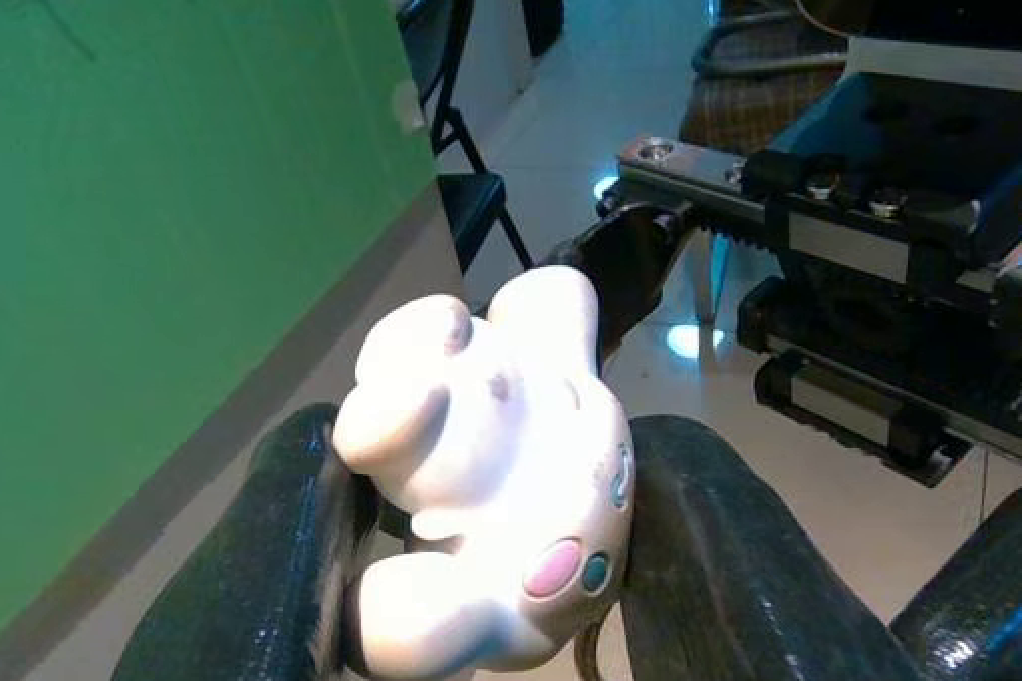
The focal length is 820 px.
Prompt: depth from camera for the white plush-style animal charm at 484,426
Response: Depth: 83 millimetres.

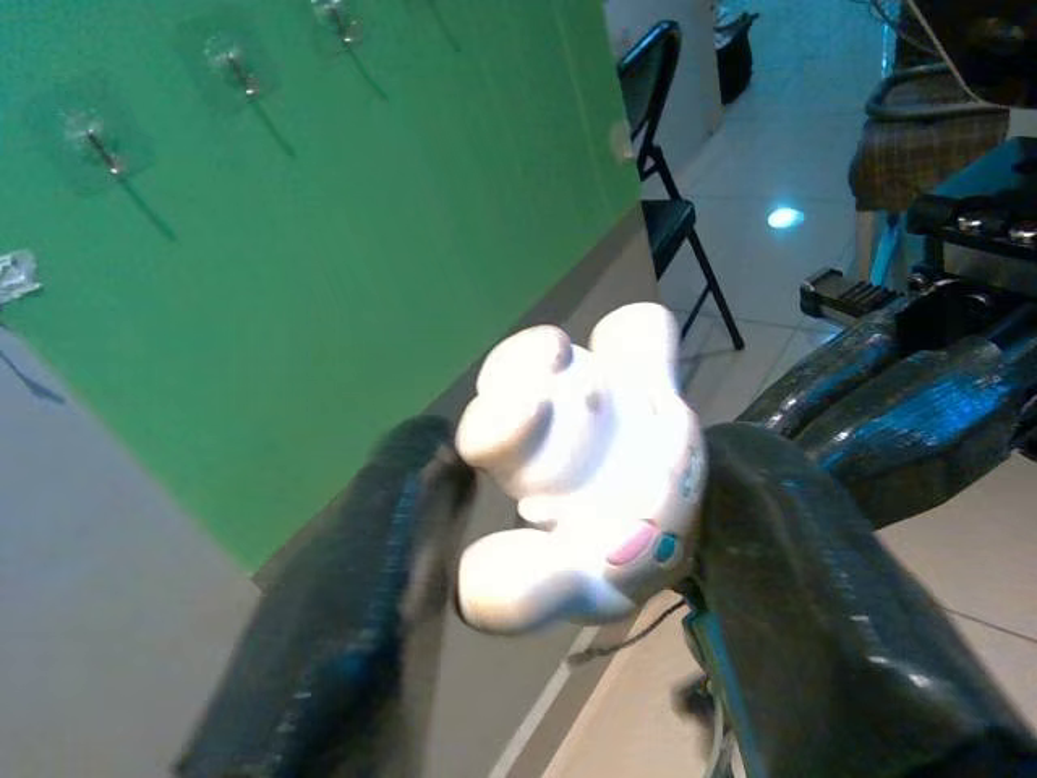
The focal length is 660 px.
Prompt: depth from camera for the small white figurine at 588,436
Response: Depth: 85 millimetres.

